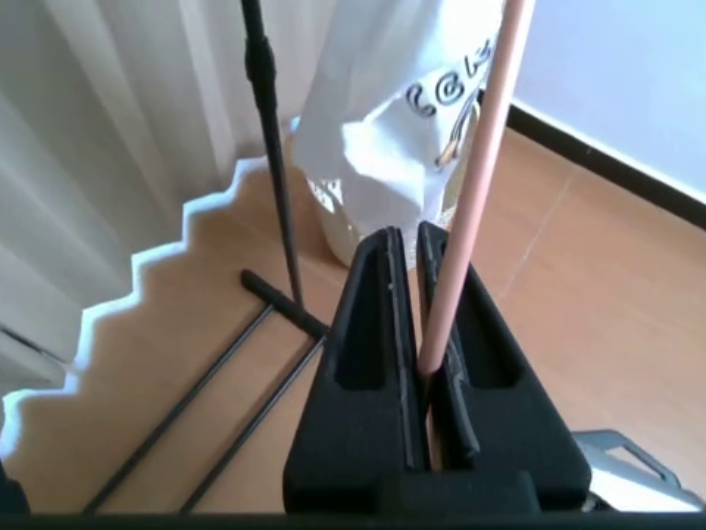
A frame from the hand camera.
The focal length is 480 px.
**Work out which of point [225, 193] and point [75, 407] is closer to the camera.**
point [75, 407]

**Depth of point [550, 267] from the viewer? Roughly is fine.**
122 cm

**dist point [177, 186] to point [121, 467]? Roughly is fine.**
62 cm

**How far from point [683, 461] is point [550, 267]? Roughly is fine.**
51 cm

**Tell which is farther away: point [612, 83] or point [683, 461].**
point [612, 83]

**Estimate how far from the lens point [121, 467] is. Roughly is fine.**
103 cm

